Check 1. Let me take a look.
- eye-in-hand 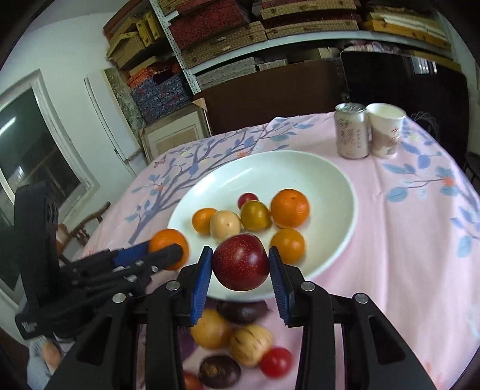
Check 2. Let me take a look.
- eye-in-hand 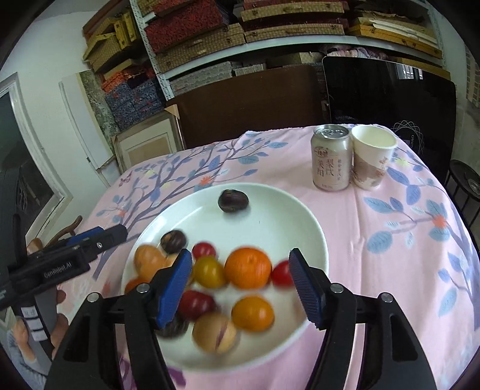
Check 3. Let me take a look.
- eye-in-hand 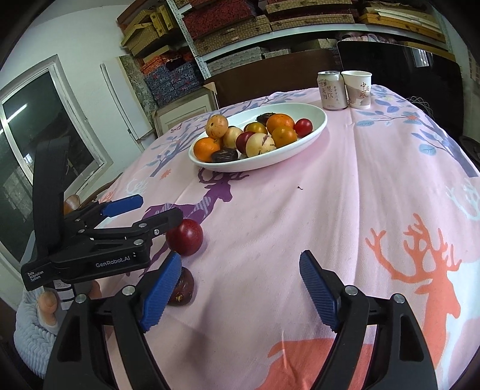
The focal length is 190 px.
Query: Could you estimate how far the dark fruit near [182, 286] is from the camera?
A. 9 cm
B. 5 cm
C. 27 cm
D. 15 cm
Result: D. 15 cm
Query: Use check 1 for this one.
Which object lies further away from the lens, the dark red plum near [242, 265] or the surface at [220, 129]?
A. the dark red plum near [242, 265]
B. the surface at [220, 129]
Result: B. the surface at [220, 129]
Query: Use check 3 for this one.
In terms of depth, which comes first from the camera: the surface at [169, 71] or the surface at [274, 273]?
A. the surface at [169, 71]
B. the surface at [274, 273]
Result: B. the surface at [274, 273]
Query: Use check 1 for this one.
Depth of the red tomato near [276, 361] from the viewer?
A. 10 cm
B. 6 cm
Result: A. 10 cm
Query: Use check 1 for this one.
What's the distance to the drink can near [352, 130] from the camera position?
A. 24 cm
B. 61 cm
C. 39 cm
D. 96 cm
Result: A. 24 cm
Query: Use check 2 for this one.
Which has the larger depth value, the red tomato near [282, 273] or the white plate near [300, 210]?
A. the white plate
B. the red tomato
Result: A. the white plate
